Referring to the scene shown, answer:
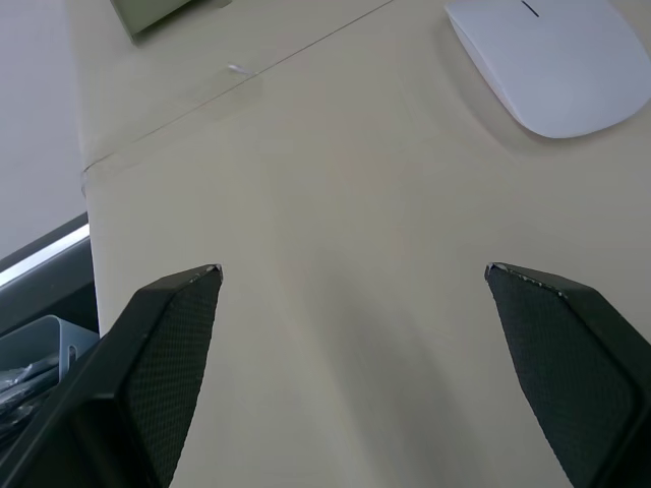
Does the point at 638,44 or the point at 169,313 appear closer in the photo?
the point at 169,313

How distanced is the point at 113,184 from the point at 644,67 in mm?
318

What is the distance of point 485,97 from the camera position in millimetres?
209

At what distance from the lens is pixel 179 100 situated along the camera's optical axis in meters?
0.310

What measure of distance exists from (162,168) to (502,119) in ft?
0.710

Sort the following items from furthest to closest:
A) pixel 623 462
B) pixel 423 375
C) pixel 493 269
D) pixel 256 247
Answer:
pixel 256 247 → pixel 423 375 → pixel 493 269 → pixel 623 462

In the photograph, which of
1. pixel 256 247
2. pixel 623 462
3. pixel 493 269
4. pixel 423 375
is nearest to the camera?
pixel 623 462

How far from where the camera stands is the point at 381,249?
0.607 feet

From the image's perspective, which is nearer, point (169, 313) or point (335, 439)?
point (169, 313)

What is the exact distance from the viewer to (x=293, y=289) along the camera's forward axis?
19.1cm

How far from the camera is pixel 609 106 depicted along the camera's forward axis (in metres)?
0.179

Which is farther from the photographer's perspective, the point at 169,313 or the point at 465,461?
the point at 465,461

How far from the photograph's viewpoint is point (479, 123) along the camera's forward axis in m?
0.203

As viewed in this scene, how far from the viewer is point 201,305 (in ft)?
0.279

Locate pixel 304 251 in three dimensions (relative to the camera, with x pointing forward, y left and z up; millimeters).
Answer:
(200, 10, -4)

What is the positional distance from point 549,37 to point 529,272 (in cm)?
18.7

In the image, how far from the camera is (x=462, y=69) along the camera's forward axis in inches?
8.87

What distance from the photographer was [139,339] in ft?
0.202

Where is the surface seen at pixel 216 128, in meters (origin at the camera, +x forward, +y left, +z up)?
(0.278, 0.076, 0.080)

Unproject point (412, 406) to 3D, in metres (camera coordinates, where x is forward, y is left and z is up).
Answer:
(0.145, -0.032, -0.059)

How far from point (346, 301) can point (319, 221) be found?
49 millimetres

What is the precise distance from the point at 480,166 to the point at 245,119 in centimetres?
15.9
